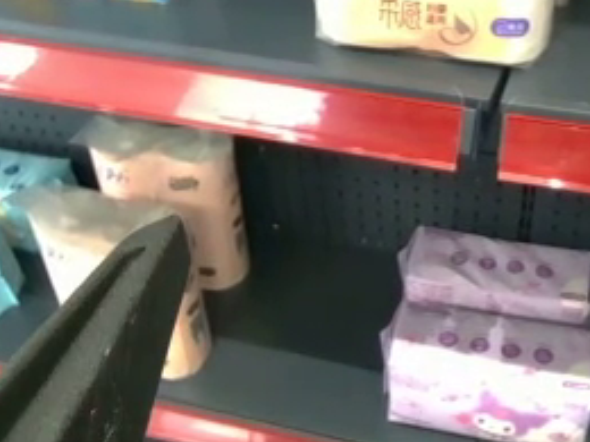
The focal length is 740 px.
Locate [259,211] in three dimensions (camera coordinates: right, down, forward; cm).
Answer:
(-4.1, -1.0, 97.6)

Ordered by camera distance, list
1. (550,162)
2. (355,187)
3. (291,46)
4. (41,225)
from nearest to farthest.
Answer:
1. (550,162)
2. (291,46)
3. (41,225)
4. (355,187)

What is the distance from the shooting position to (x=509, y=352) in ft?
2.170

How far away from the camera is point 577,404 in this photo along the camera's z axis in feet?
2.067

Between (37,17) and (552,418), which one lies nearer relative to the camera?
(37,17)

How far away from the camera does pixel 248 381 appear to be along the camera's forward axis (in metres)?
0.780

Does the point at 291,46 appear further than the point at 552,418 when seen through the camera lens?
No

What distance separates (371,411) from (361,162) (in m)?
0.292

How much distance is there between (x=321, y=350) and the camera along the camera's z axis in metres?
0.811

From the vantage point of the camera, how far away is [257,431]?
0.733 meters

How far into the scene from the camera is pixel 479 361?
25.78 inches

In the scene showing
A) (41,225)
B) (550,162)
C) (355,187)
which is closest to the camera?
(550,162)

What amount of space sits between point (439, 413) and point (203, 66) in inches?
15.47

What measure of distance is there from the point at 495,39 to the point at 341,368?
43.3 centimetres

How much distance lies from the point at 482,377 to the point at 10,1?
0.483 metres

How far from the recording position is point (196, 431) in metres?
0.758

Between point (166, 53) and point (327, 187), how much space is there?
425mm

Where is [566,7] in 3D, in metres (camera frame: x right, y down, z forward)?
(0.201, -0.159, 0.535)

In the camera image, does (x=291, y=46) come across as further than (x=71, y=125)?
No

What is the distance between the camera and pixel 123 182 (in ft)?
2.715

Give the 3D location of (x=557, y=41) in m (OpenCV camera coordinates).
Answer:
(0.179, -0.123, 0.493)

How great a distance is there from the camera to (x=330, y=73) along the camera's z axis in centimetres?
47.2

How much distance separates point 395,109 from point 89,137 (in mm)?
442
